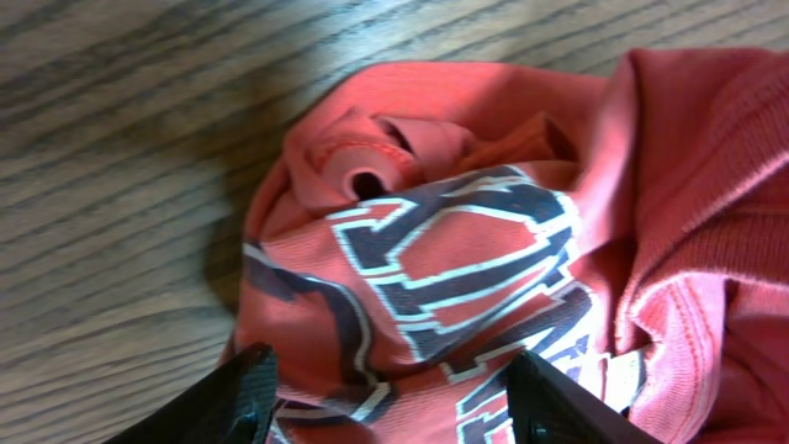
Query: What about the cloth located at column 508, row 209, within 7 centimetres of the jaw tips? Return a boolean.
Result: true
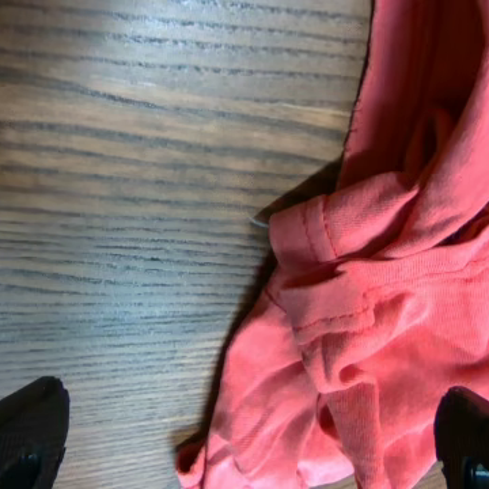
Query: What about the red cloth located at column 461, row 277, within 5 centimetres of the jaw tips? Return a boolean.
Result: false
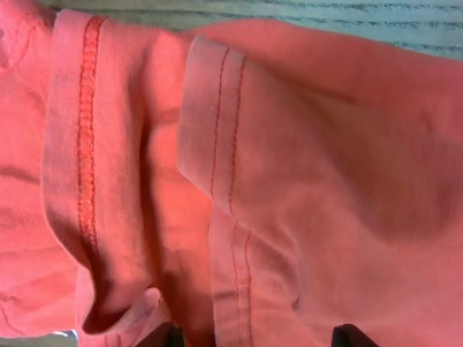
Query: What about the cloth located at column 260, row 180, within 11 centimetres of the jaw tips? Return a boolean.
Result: true
